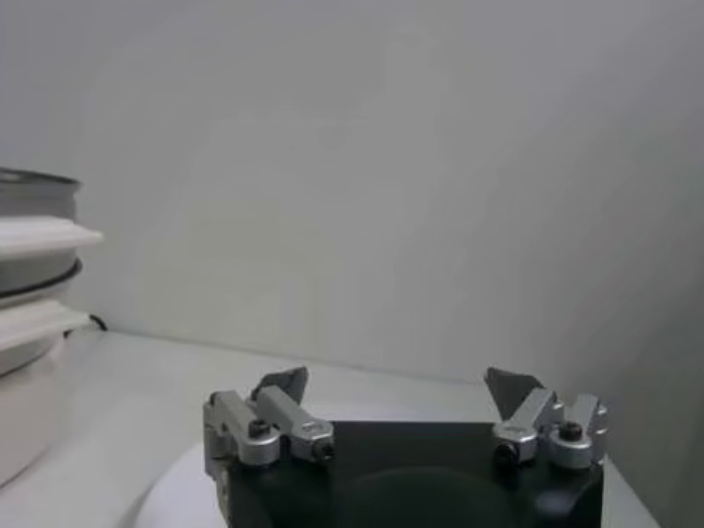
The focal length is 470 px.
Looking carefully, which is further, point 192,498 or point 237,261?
point 237,261

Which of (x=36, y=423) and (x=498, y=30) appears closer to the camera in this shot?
(x=36, y=423)

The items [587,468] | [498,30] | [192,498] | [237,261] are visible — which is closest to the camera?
[587,468]

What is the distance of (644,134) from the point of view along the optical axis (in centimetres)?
54.2

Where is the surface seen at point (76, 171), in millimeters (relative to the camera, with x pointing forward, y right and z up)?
(658, -375, 126)

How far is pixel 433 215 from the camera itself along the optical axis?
1.938 feet

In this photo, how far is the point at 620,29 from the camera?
527 millimetres

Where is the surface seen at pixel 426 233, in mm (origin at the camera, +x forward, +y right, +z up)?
(596, 96, 39)

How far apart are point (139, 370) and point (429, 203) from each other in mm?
403

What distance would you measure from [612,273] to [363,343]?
0.333 meters

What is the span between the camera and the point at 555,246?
577mm

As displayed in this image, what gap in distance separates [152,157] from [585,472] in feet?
2.092

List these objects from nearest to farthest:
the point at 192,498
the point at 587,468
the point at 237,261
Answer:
the point at 587,468 < the point at 192,498 < the point at 237,261

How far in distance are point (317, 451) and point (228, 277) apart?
20.60 inches

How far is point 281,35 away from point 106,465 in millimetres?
506

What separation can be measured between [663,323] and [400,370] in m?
0.343

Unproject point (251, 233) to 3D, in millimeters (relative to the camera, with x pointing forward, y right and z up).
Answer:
(628, -131, 41)

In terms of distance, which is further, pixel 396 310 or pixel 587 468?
pixel 396 310

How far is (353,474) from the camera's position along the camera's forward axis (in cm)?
13.7

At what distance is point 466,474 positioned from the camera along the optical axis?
0.137 m

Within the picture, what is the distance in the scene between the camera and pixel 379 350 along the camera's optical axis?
0.628 m

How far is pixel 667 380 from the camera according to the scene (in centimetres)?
58.7

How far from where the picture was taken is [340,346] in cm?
63.4
